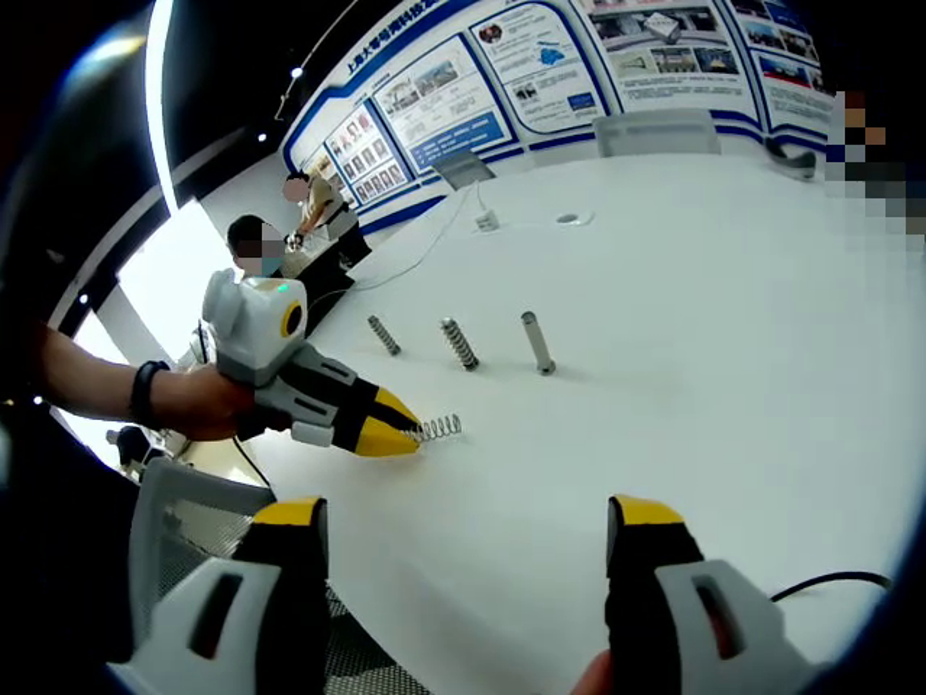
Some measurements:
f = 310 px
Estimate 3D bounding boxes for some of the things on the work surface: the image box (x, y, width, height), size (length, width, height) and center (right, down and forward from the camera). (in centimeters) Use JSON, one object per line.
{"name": "metal bolt", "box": [521, 311, 35, 64], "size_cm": [1.4, 1.0, 5.5], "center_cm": [6.0, 0.0, 23.6]}

